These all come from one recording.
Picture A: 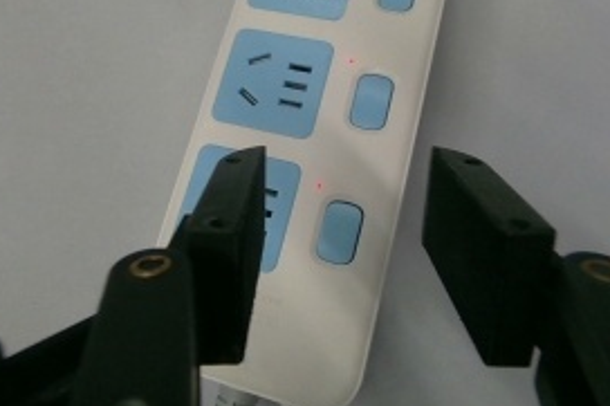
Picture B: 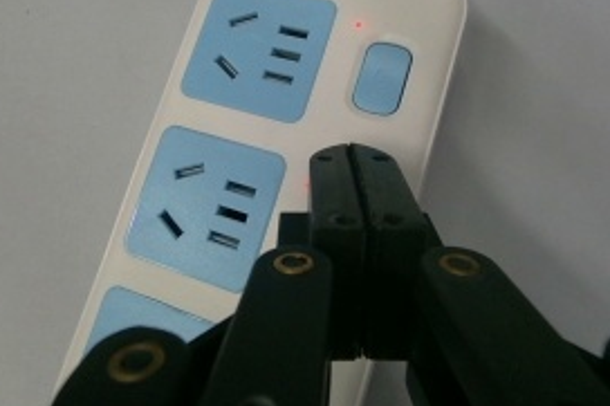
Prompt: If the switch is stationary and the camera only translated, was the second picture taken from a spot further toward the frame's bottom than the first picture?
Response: yes

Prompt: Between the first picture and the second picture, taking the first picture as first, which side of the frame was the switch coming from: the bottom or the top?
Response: the bottom

